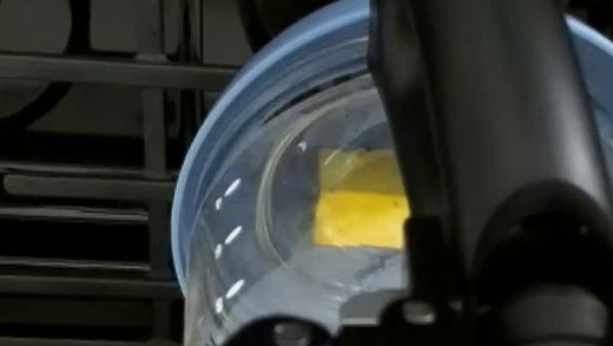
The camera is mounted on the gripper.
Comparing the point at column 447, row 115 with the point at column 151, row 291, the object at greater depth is the point at column 151, row 291.
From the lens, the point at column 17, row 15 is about 355 millimetres away.
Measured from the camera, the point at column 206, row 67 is 329 millimetres away.
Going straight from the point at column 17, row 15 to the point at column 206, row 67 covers 85 millimetres.
